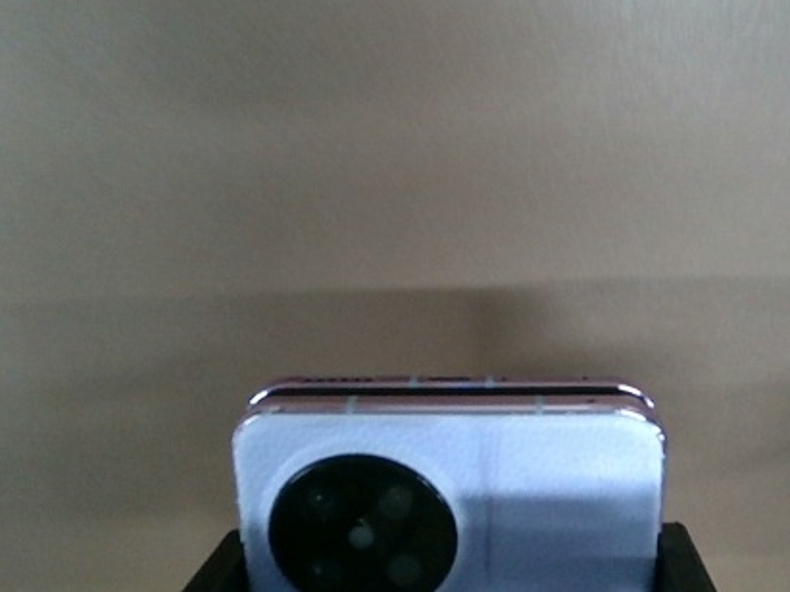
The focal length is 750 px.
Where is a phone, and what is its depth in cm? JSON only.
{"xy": [448, 533], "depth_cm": 12.9}
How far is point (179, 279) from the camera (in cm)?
19.5
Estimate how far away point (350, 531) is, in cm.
12.9
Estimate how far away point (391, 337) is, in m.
0.202
